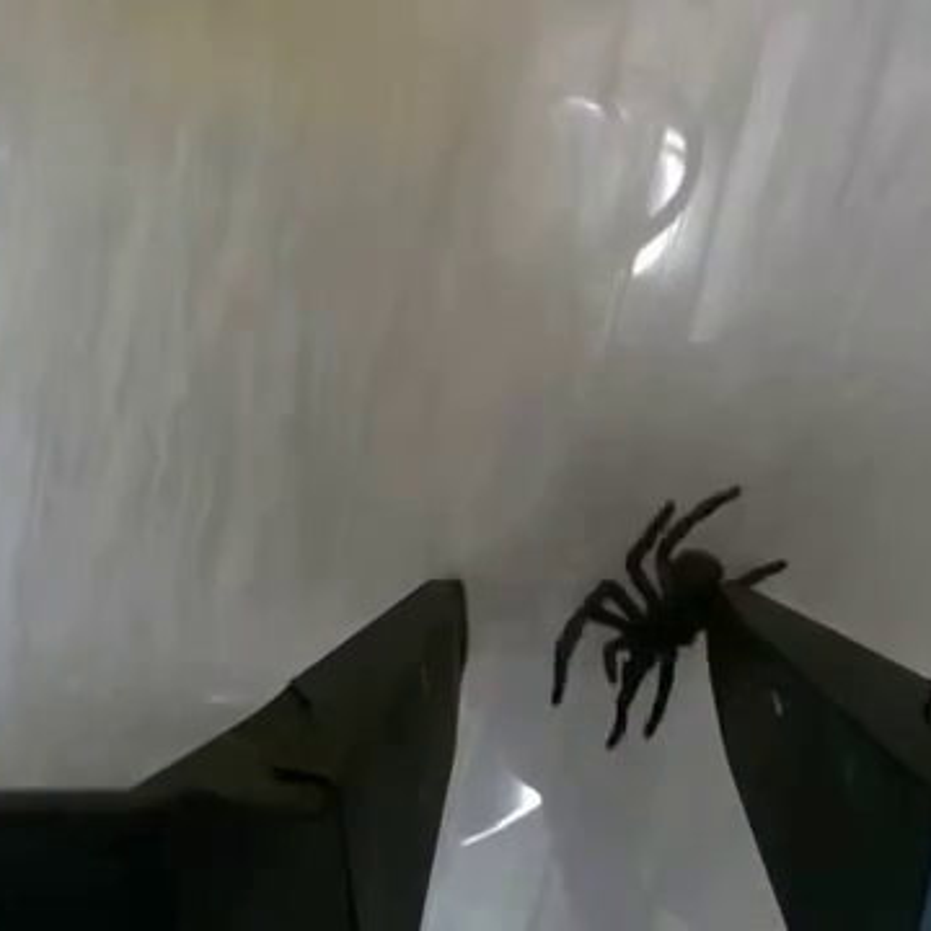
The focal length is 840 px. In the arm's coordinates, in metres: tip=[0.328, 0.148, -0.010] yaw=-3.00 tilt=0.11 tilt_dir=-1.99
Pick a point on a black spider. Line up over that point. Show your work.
Black spider: pixel (658, 621)
Where the gripper would land: (586, 619)
Gap right in the image ≈ 0.009 m
Gap up in the image ≈ 0.001 m
Image right, in the arm's axes = (cos(yaw), sin(yaw)) = (cos(-3.00), sin(-3.00)) = (-0.990, -0.141)
Image up, in the arm's axes = (-sin(yaw), cos(yaw)) = (0.141, -0.990)
Move = gap right × image right + gap up × image up = 0.009 × (-0.990, -0.141) + 0.001 × (0.141, -0.990) = (-0.009, -0.002) m
Target = tip + move = (0.328, 0.148) + (-0.009, -0.002) = (0.319, 0.146) m
Distance to move = √((-0.009)² + (-0.002)²) = 0.009 m
Lined up before moving (within 0.02 m)? 0.009 < 0.02, so yes
